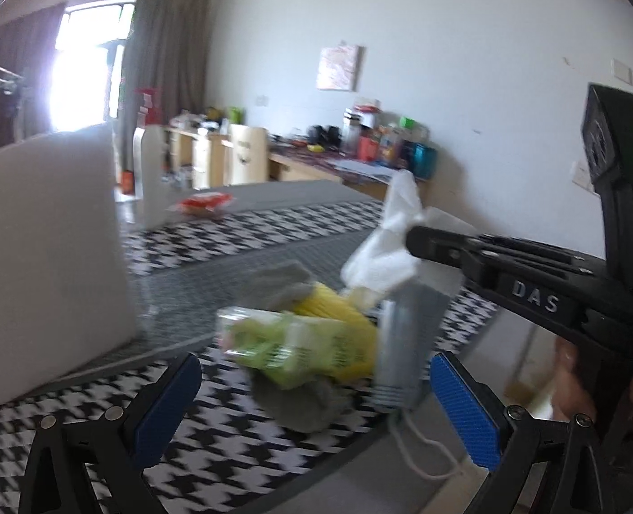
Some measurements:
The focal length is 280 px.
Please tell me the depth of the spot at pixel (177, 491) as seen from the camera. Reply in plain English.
About 91mm from the camera.
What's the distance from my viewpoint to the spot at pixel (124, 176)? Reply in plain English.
Approximately 2561mm.
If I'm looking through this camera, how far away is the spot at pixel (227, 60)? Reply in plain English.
Depth: 2402mm.
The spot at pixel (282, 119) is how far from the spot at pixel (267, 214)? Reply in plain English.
It comes to 1755mm.
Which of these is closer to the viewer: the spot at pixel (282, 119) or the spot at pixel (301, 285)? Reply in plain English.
Should be the spot at pixel (301, 285).
